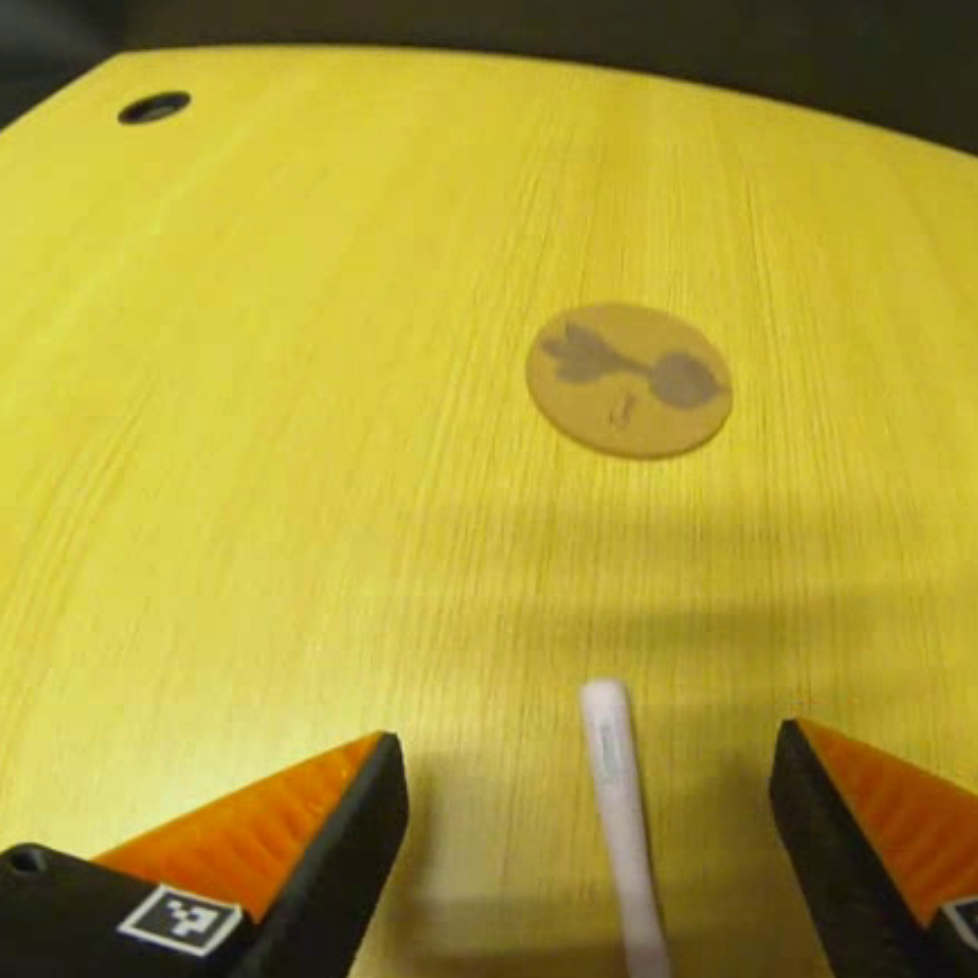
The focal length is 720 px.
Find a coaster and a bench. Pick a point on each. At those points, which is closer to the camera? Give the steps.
Coaster: pixel (626, 382), depth ≈ 29.0 cm
Bench: pixel (95, 479), depth ≈ 21.8 cm
Depths: 21.8 < 29.0
Closer to the camera: bench
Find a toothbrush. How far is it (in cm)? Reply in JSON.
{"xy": [626, 888], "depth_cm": 16.5}
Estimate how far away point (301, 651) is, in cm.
19.8
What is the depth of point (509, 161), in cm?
39.2
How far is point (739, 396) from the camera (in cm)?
30.1
